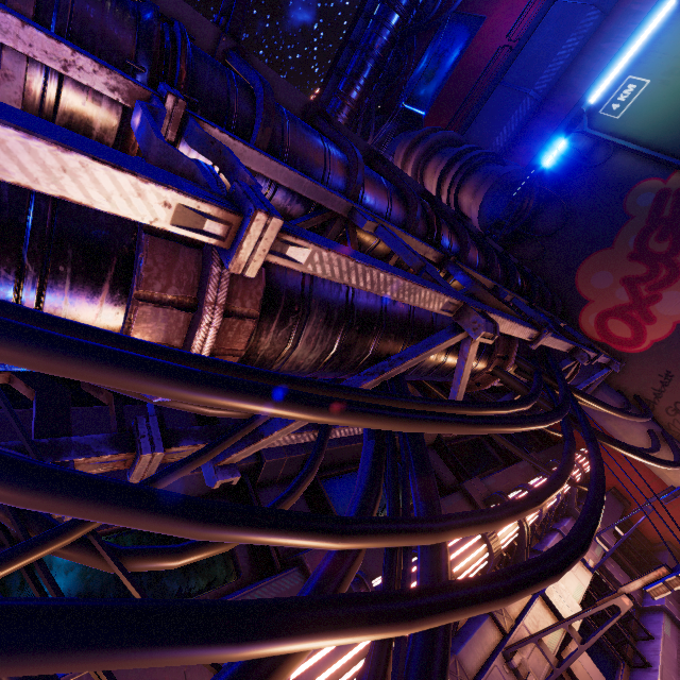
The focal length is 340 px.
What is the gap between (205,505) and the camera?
1234 mm

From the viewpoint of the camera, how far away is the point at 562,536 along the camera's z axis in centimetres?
982

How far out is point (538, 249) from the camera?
1538cm

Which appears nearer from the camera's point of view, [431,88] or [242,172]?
[242,172]

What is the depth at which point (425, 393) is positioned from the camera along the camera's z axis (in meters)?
6.02

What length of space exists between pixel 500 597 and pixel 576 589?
30.0 feet

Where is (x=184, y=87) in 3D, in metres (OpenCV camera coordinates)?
(-1.51, -2.44, 3.29)

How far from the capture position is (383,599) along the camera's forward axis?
117 centimetres

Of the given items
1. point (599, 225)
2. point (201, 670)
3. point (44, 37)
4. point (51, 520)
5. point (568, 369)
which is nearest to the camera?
point (51, 520)

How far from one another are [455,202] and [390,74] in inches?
1232

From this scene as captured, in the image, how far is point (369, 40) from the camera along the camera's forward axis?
1236 inches

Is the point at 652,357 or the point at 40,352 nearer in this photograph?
the point at 40,352

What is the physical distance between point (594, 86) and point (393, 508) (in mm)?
22718

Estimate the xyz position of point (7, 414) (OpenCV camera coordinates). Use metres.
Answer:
(-1.76, 0.40, 1.80)

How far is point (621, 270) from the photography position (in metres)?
13.2

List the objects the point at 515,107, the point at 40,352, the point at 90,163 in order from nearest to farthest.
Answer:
the point at 40,352
the point at 90,163
the point at 515,107

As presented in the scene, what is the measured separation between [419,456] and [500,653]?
534 cm

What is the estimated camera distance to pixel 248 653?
89 centimetres

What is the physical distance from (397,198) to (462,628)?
760 centimetres

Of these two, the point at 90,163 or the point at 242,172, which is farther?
the point at 242,172

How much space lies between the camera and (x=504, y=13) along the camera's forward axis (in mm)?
28672

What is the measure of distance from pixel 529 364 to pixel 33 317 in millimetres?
6401

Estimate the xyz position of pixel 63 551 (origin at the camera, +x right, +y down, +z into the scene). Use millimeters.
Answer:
(-1439, 1102, 1768)
